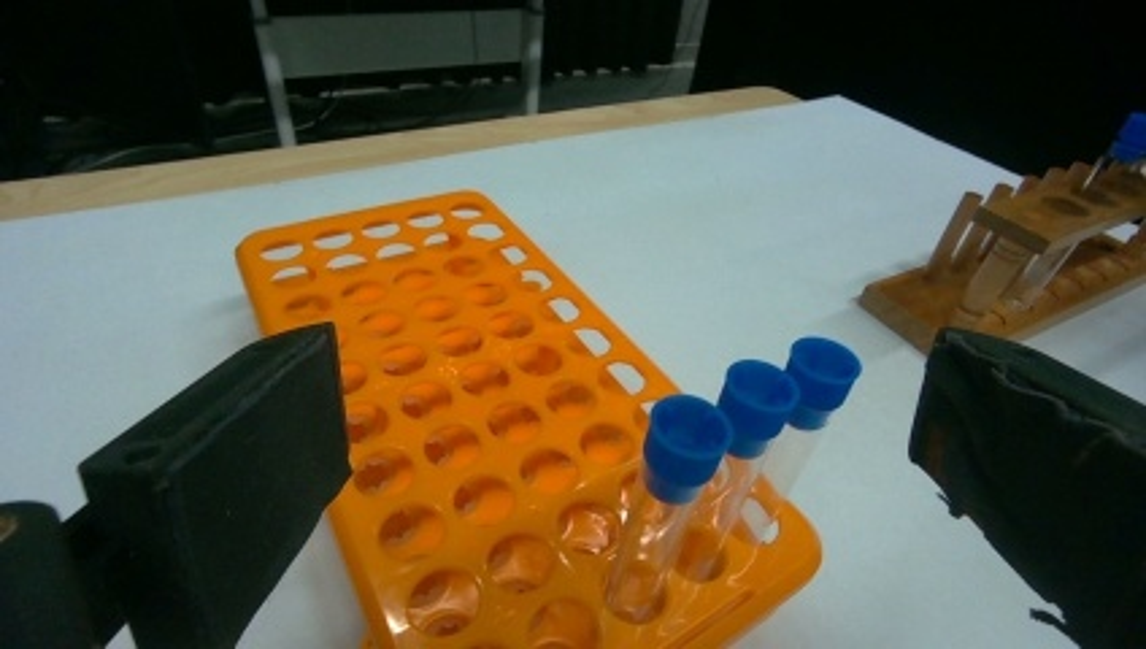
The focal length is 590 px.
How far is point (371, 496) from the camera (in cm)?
17.2
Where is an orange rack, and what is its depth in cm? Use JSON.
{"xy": [504, 388], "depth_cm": 21.3}
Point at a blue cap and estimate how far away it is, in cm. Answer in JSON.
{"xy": [758, 398], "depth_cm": 12.9}
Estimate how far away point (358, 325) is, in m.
0.23
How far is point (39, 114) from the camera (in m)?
1.62
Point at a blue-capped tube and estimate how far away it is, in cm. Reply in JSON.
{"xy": [690, 428], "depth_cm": 11.8}
